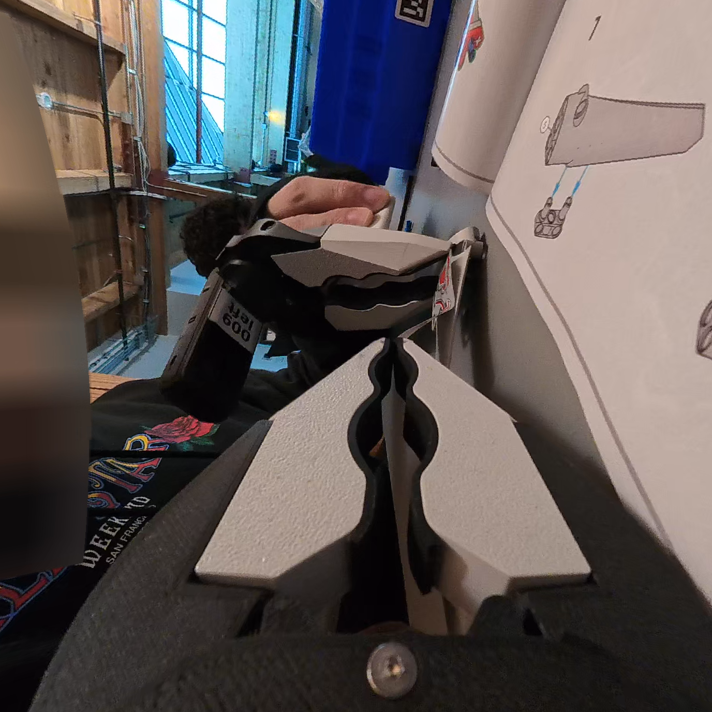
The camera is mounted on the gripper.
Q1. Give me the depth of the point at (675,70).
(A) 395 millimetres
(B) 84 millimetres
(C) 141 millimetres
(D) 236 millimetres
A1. B

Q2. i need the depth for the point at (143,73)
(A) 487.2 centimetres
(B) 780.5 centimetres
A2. A

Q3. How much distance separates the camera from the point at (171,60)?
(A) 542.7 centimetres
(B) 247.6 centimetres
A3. A

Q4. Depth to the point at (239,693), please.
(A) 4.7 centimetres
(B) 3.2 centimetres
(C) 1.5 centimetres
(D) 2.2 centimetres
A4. A

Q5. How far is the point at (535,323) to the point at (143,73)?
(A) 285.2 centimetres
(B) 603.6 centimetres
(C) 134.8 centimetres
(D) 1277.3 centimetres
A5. B

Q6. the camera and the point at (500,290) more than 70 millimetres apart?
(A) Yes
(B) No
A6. A

